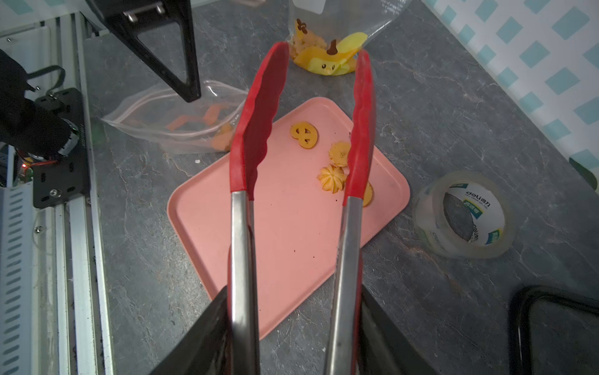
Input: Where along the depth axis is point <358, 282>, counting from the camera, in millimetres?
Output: That's 74 mm.
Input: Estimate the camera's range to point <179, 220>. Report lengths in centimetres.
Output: I'd say 30.0 cm.
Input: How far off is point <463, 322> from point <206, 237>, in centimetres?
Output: Looks like 35.0 cm.
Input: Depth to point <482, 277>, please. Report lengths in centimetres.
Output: Depth: 28.0 cm.
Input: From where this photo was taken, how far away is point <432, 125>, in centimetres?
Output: Maybe 35.9 cm.
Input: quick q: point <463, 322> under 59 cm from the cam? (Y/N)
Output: Y
